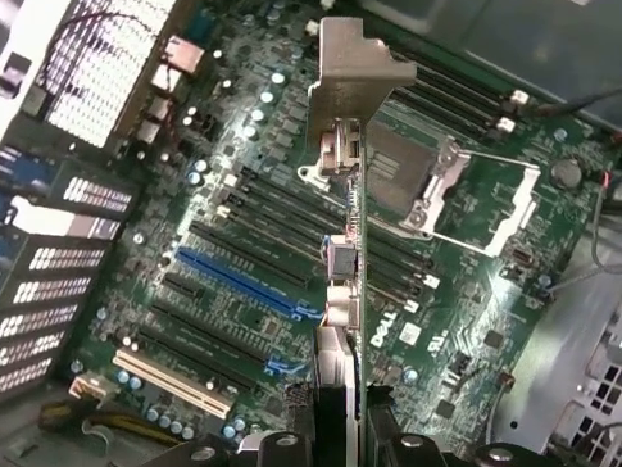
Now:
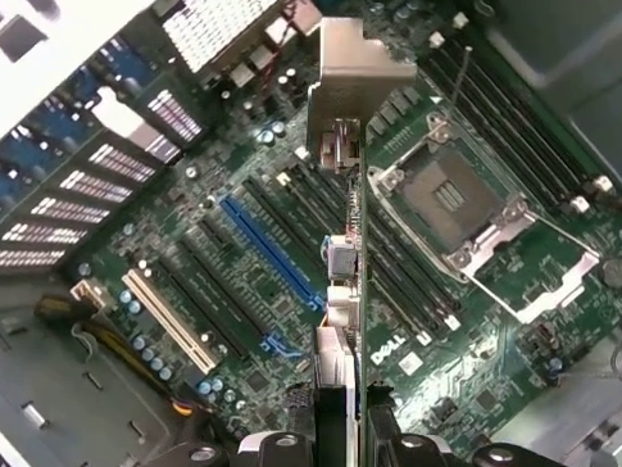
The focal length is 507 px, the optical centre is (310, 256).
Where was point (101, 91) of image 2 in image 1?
[15, 202]
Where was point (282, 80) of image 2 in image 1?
[187, 121]
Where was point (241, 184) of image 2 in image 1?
[188, 230]
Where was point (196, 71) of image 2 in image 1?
[103, 145]
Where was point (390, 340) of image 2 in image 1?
[382, 320]
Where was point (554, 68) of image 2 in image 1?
[431, 10]
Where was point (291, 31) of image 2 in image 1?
[175, 74]
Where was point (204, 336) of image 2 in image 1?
[209, 385]
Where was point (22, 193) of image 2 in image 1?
out of view
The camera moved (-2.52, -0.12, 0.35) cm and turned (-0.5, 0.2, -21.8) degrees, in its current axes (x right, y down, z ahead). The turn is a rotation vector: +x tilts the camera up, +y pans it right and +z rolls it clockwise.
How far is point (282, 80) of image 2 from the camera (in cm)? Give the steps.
Match in image 1: (187, 121)
Lens distortion: small
Without the rotation = (187, 121) rotated by (0.5, -0.2, 21.8) degrees = (245, 80)
Shift in x = 245 − 282 = -37 px
Pixels from centre = 245 − 310 = -65 px
Depth = (focal length × move right − pixels from centre × move ahead) ÷ shift = (507 × (-2.52) − (-65) × 0.35) ÷ (-37) = (-1277.64 − (-22.75)) ÷ (-37) = -1254.89 ÷ (-37) = 33.9 cm
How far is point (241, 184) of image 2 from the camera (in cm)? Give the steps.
Match in image 1: (188, 230)
Lens distortion: small
Without the rotation = (188, 230) rotated by (0.5, -0.2, 21.8) degrees = (205, 182)
Shift in x = 205 − 241 = -36 px
Pixels from centre = 205 − 310 = -105 px
Depth = (focal length × move right − pixels from centre × move ahead) ÷ shift = (507 × (-2.52) − (-105) × 0.35) ÷ (-36) = (-1277.64 − (-36.75)) ÷ (-36) = -1240.89 ÷ (-36) = 34.5 cm
